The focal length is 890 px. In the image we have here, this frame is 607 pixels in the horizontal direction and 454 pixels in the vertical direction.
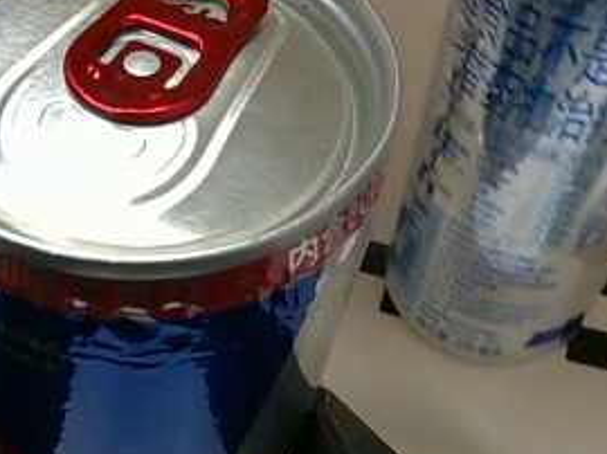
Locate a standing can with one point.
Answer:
(605,57)

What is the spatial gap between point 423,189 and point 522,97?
42 millimetres

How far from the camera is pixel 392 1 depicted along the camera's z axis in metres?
0.330

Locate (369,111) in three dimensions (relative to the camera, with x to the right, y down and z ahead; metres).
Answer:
(0.006, -0.011, 0.089)

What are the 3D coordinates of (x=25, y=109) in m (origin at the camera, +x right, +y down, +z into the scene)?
(-0.027, -0.011, 0.083)

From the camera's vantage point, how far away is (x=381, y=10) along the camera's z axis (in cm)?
32.6

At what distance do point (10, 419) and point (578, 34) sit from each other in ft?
0.391

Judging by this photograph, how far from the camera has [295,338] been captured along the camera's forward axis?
0.315 feet

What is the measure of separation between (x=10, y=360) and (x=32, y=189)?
2.3 cm

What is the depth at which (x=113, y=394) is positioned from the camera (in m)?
0.092

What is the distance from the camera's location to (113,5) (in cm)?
9.2

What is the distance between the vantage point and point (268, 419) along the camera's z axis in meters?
0.109

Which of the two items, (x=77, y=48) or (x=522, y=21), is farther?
(x=522, y=21)

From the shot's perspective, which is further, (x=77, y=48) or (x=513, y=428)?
(x=513, y=428)

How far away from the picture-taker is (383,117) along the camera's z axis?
0.290ft

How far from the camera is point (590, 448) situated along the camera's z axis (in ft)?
0.715

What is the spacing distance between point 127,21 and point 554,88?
0.108m

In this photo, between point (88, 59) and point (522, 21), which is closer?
point (88, 59)
